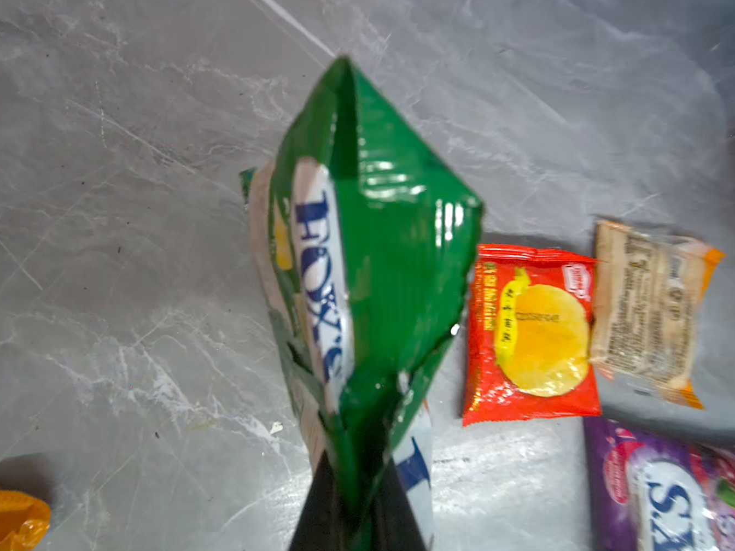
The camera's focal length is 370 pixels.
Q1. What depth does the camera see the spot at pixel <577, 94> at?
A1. 25.4 centimetres

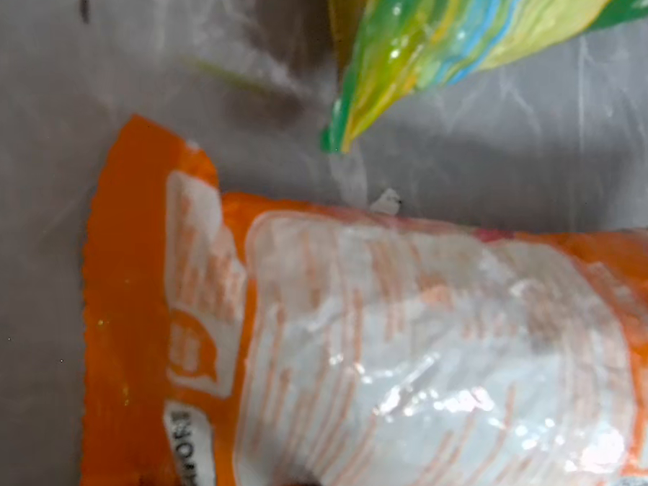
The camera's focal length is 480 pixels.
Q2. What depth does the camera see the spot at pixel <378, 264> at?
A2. 8.3 centimetres

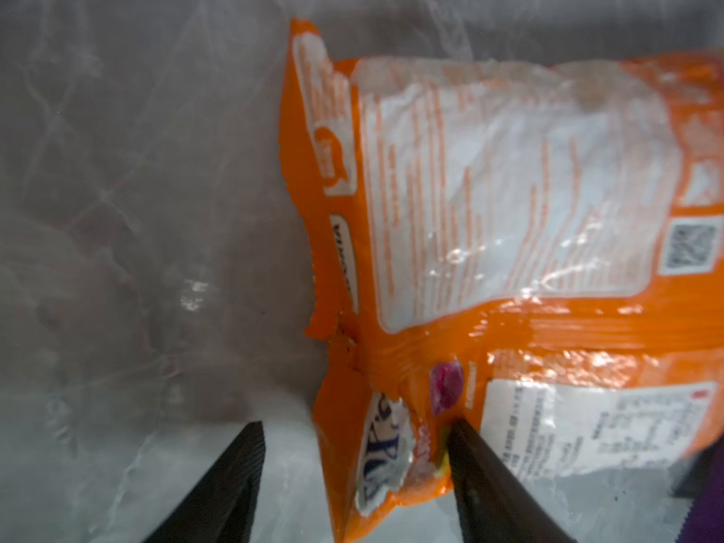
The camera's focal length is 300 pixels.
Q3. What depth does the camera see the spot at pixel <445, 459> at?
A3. 8.8 centimetres

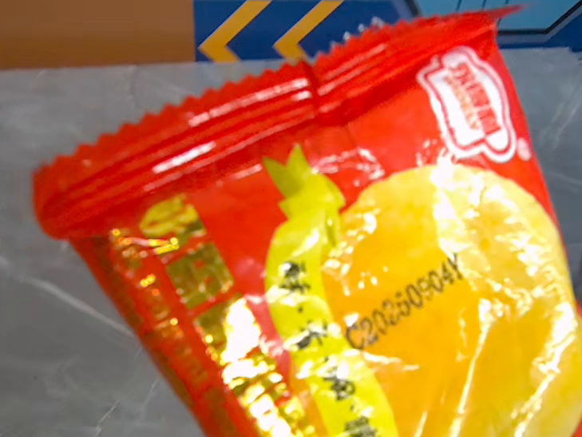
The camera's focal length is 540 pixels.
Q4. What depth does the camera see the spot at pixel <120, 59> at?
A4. 62.1 centimetres

